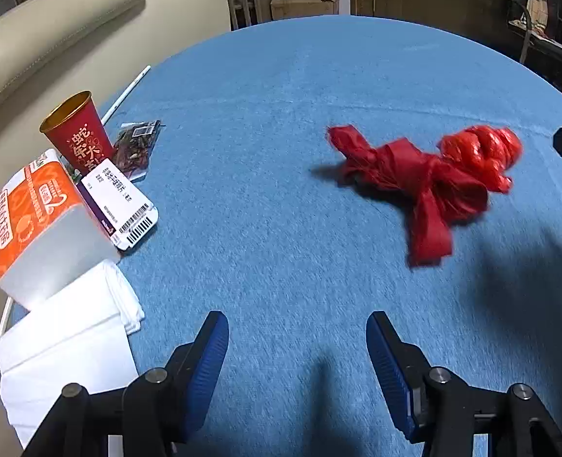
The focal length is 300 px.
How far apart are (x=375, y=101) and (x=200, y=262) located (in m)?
0.251

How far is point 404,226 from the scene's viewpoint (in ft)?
0.666

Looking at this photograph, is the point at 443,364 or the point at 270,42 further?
the point at 270,42

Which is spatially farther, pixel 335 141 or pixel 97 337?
pixel 335 141

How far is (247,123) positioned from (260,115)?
1.7cm

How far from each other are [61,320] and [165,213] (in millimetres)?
124

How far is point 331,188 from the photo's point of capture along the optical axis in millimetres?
232

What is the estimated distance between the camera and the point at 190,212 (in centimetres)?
23.6

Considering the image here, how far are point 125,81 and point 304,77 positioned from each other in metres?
0.340

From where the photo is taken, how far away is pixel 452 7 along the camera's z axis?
165.8 centimetres

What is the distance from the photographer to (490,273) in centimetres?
17.1

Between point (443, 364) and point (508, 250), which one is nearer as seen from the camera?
point (443, 364)

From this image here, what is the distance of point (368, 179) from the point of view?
21.1cm

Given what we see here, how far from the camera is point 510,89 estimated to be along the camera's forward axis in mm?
320

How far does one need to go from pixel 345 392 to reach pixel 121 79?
0.571 metres

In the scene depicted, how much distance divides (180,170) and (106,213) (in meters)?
0.081

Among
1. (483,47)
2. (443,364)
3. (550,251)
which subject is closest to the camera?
(443,364)

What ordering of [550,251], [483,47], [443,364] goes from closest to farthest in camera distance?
[443,364], [550,251], [483,47]

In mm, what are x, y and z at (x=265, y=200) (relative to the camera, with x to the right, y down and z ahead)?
(-12, -22, 233)

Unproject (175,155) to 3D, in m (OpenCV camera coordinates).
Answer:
(-0.109, -0.076, 0.288)

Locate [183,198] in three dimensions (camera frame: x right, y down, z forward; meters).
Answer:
(-0.084, -0.026, 0.247)

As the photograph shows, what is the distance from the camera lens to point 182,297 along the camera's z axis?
19.2 centimetres

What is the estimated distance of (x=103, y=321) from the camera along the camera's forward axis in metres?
0.159
